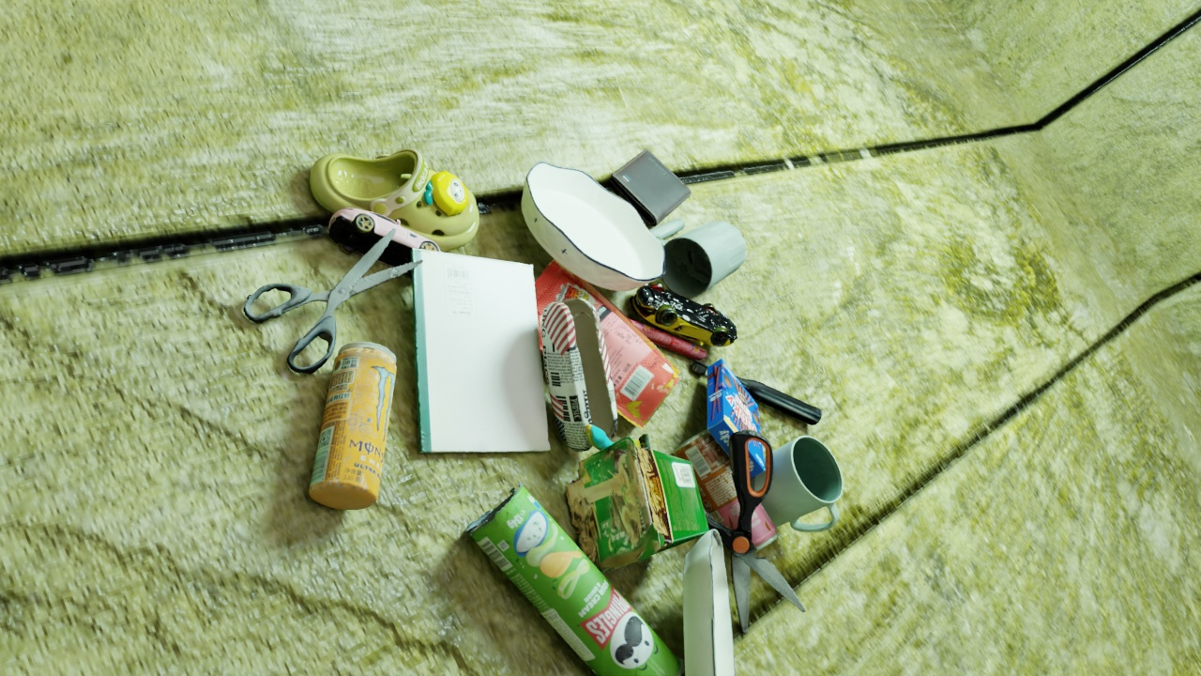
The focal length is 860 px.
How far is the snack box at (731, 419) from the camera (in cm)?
104.8
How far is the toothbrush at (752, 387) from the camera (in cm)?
115.1
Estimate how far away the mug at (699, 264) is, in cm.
118.3
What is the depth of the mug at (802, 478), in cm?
103.2
